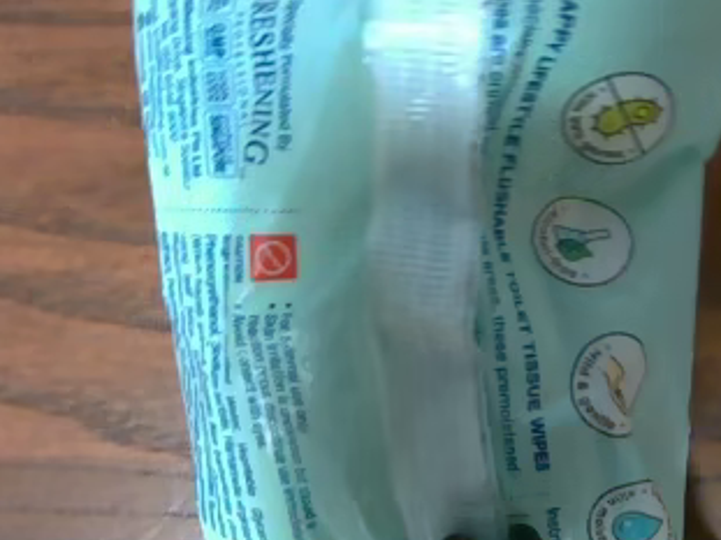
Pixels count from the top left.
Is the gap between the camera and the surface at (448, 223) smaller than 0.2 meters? yes
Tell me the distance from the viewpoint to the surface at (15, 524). ~0.135 meters
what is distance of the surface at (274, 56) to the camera ~0.091 meters
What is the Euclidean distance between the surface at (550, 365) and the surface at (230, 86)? ~0.051 meters
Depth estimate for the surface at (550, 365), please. ~0.093 meters
